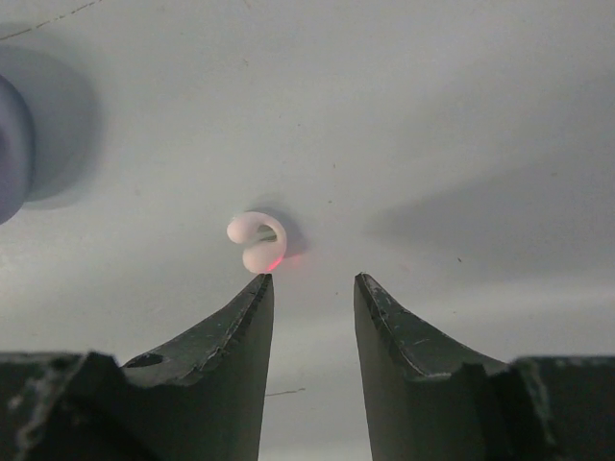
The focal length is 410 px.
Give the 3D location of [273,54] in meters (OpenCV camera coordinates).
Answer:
(-0.012, -0.064, 0.151)

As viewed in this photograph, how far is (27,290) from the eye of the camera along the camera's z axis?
0.20 meters

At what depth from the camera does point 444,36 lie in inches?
5.94

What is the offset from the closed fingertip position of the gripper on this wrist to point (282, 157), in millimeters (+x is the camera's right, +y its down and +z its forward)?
(-13, -48, 21)

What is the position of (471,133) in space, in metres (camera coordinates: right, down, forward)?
(0.068, -0.040, 0.169)

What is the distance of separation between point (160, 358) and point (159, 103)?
0.372 feet

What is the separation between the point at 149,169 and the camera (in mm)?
169

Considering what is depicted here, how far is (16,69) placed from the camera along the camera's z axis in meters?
0.15

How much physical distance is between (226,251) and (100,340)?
0.09 metres

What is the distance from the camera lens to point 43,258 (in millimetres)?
188

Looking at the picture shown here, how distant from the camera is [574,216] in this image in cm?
19.2

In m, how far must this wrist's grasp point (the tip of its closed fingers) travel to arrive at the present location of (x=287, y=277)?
0.05

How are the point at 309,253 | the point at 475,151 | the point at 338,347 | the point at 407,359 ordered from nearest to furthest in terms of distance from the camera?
the point at 407,359 → the point at 475,151 → the point at 309,253 → the point at 338,347

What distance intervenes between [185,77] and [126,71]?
0.02m

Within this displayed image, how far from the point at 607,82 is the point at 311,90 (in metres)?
0.12

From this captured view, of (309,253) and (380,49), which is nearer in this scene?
(380,49)

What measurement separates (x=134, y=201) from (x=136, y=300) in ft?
0.18

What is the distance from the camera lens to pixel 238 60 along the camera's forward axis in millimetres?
151

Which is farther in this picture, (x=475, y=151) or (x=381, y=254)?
(x=381, y=254)

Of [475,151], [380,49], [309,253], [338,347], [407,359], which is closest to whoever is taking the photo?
[407,359]

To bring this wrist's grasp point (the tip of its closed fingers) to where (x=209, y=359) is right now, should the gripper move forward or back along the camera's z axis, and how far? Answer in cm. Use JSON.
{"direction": "back", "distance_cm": 7.7}

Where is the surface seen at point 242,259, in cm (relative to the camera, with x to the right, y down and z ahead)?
(-3.0, 1.4, 19.3)

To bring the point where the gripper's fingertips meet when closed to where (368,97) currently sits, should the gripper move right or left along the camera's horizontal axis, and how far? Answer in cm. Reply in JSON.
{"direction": "right", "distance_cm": 2.2}

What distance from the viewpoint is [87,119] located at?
0.16 metres

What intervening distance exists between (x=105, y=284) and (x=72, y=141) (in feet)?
0.23

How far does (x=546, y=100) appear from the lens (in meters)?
0.16

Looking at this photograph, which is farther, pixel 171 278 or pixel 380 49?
pixel 171 278
